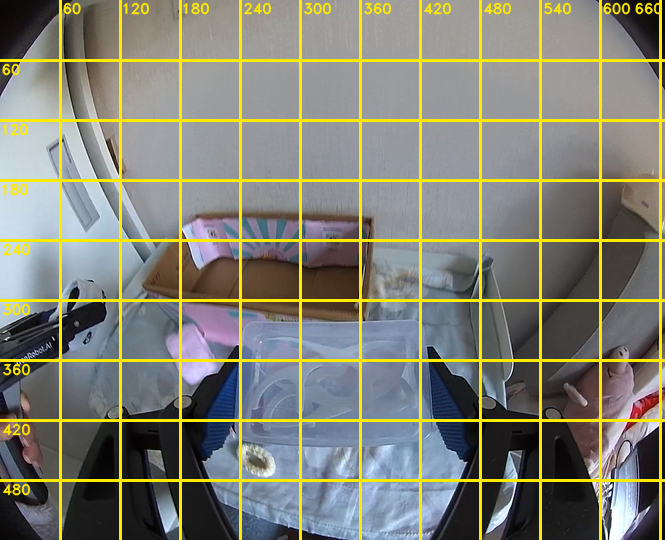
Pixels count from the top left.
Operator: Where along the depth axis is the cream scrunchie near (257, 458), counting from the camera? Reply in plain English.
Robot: The depth is 23.7 cm.
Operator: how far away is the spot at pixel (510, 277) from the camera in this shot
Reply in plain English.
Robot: 41.1 cm, roughly.
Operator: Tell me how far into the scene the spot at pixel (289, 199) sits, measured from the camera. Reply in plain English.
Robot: 36.2 cm from the camera.
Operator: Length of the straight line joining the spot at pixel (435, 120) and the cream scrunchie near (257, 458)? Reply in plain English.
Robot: Close to 46.0 cm.
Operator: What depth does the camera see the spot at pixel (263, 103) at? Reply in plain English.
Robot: The spot at pixel (263, 103) sits about 25.5 cm away.
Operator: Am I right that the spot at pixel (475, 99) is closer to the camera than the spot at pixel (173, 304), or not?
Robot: yes
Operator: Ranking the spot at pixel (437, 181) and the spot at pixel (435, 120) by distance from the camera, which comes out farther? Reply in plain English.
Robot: The spot at pixel (437, 181), I'd say.
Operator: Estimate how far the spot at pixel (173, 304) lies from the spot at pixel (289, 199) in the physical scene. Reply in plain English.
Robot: Approximately 22.4 cm.
